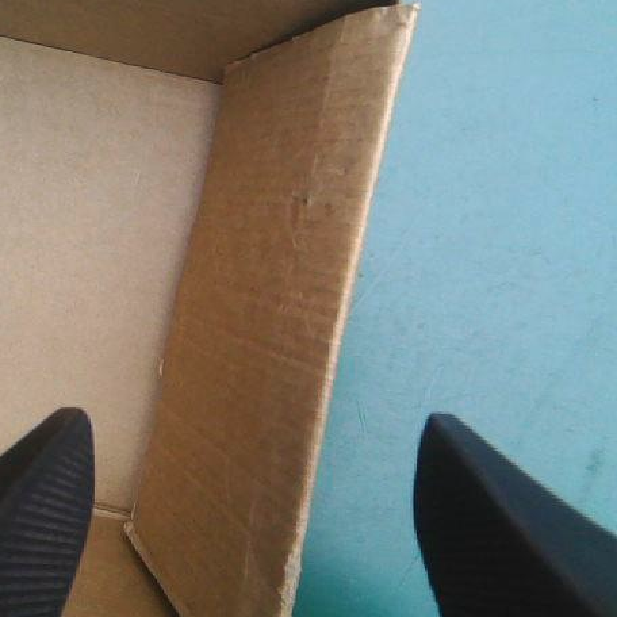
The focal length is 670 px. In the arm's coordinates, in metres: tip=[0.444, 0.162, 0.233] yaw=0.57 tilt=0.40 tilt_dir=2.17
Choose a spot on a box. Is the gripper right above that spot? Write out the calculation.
Box: at (22, 263)
Where the gripper would land: (253, 410)
Offset right in the image ≈ -0.091 m
Offset up in the image ≈ 0.043 m
Image right, in the arm's axes = (cos(yaw), sin(yaw)) = (cos(0.57), sin(0.57)) = (0.842, 0.540)
Image up, in the arm's axes = (-sin(yaw), cos(yaw)) = (-0.540, 0.842)
Move = offset right × image right + offset up × image up = -0.091 × (0.842, 0.540) + 0.043 × (-0.540, 0.842) = (-0.100, -0.013) m
Target = tip + move = (0.444, 0.162) + (-0.100, -0.013) = (0.344, 0.149) m
Distance to move = √((-0.100)² + (-0.013)²) = 0.101 m
Lined up (within 0.02 m)? 0.101 ≥ 0.02, so no
